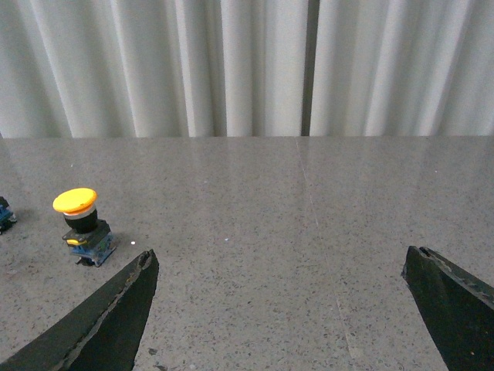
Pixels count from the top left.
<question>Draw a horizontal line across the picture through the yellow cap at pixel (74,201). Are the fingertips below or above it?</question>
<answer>The fingertips appear below the yellow cap at pixel (74,201) in the picture.</answer>
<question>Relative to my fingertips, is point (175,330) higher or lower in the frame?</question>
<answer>In the frame, point (175,330) appears lower than the fingertips.</answer>
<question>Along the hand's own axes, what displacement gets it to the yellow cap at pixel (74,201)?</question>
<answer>The gripper should go 6.8 in to the left, 3.4 in down and 6.6 in forward.</answer>
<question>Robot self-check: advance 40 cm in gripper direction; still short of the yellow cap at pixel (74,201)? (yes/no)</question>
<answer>no</answer>
